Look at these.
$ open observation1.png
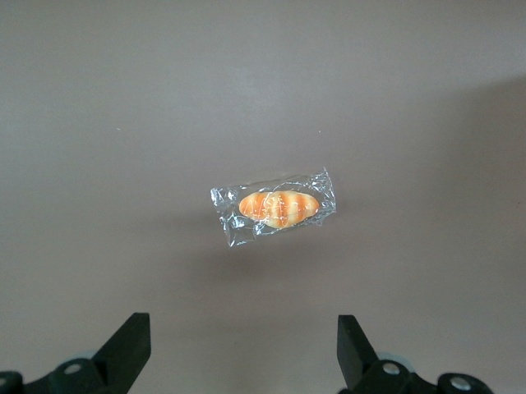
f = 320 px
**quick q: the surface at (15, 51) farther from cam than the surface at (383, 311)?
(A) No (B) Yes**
(A) No

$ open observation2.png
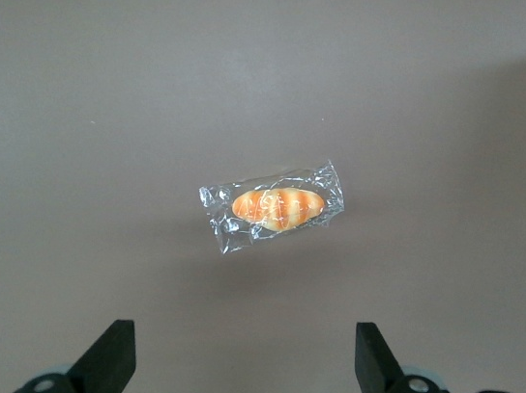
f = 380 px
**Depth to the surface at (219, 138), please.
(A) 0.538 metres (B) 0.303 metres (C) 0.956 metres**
(A) 0.538 metres

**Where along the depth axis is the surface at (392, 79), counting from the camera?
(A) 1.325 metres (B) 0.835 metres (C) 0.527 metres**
(C) 0.527 metres

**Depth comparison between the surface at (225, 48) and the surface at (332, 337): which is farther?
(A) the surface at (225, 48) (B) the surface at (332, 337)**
(B) the surface at (332, 337)

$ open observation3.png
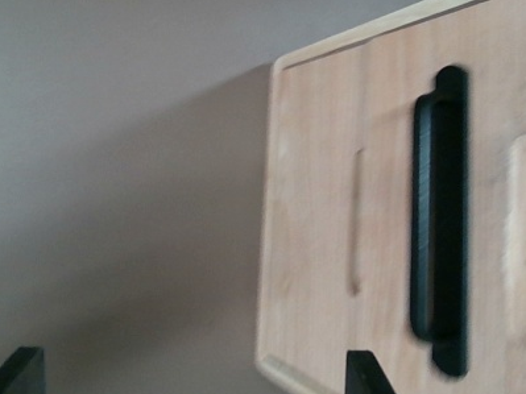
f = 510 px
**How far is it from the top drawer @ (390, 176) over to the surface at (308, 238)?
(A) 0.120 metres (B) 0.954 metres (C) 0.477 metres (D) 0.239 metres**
(A) 0.120 metres

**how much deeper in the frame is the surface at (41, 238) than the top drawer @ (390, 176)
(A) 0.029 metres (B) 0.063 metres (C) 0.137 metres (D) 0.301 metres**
(B) 0.063 metres

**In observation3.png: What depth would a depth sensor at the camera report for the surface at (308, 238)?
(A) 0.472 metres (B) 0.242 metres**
(A) 0.472 metres

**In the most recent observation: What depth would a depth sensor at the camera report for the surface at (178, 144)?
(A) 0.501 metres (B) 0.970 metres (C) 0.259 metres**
(A) 0.501 metres

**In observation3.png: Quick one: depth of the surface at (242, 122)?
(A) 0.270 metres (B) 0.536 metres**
(B) 0.536 metres

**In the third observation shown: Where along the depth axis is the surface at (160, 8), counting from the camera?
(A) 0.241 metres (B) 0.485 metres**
(B) 0.485 metres

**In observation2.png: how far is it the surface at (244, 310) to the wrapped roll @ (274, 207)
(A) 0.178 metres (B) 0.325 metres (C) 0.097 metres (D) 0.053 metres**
(A) 0.178 metres

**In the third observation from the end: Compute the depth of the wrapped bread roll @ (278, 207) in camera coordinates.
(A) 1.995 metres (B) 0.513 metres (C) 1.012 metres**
(B) 0.513 metres

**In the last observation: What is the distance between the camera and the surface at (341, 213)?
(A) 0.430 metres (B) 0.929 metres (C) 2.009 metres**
(A) 0.430 metres

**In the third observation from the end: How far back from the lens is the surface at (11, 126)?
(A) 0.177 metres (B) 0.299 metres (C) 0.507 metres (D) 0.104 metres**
(C) 0.507 metres

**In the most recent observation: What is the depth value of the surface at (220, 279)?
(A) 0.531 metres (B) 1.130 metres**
(A) 0.531 metres

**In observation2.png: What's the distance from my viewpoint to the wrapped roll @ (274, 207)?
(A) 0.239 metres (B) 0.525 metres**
(B) 0.525 metres

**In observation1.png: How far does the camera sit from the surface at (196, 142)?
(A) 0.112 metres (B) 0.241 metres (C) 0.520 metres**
(C) 0.520 metres

